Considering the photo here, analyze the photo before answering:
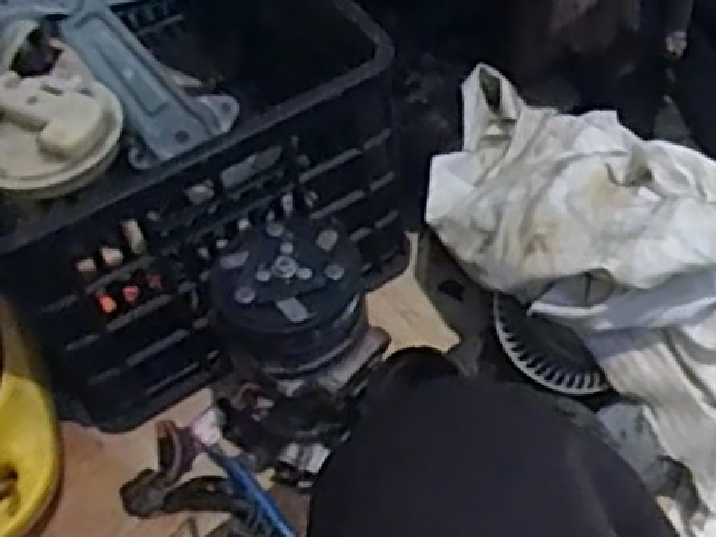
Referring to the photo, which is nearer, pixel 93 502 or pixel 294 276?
pixel 294 276

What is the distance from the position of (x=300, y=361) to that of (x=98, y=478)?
24.0 cm

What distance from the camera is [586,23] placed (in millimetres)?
933

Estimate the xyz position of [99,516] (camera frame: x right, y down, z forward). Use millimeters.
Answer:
(-212, 206, 905)

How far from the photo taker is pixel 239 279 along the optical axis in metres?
0.791

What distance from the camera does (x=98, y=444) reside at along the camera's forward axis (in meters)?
0.928

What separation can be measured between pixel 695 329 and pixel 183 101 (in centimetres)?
51.0

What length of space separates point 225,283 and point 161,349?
140 mm

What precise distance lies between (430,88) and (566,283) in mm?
294

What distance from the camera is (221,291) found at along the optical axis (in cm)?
80.2

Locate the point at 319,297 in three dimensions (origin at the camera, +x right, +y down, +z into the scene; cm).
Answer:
(-2.7, 2.1, 77.6)

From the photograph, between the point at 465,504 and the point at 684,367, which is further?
the point at 684,367

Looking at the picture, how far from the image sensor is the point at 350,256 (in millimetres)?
814

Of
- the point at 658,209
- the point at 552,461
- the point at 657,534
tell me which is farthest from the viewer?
the point at 658,209

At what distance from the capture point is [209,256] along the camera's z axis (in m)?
0.873

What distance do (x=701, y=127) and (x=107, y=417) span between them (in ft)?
2.209

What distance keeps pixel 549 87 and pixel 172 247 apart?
533 millimetres

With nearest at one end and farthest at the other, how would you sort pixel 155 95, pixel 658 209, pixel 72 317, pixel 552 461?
pixel 552 461 < pixel 658 209 < pixel 72 317 < pixel 155 95

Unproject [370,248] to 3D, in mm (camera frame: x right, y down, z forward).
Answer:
(13, -19, 974)

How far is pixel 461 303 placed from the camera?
101.0 cm

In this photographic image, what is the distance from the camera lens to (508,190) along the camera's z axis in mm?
870

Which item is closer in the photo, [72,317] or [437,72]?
[72,317]

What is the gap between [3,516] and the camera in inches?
33.18
